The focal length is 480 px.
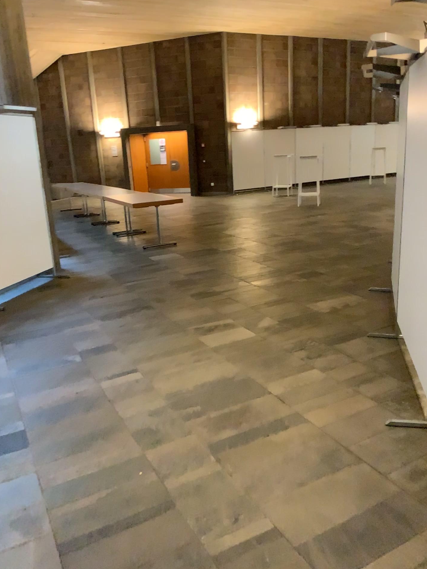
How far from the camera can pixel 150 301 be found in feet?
15.9

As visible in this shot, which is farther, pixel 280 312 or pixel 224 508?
pixel 280 312

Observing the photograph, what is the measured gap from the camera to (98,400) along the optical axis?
9.87ft

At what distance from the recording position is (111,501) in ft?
7.01

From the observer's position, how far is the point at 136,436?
2610 millimetres

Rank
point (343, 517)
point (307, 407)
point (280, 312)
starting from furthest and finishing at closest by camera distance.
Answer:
point (280, 312)
point (307, 407)
point (343, 517)

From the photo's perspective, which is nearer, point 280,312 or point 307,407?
point 307,407

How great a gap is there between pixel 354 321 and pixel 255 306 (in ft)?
3.14

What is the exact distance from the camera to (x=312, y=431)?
2.56m

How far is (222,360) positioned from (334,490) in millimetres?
1478

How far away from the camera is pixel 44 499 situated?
217 cm

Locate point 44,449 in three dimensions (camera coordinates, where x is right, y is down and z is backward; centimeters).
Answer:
(-89, 88, -253)

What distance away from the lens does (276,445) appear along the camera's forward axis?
8.11 ft

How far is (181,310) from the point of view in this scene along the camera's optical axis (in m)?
4.55

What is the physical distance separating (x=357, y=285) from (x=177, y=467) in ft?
10.4

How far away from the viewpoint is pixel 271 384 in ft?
10.1

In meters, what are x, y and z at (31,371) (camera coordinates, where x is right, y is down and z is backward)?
(-1.31, 0.63, -3.45)

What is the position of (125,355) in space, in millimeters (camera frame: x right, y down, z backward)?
(-668, 541, -3638)

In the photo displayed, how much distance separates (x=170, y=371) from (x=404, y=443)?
1.58 meters

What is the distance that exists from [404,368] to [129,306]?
264cm

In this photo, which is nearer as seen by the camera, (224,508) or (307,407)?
(224,508)

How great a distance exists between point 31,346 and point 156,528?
2.34 meters

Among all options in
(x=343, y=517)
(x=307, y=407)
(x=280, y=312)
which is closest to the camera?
(x=343, y=517)
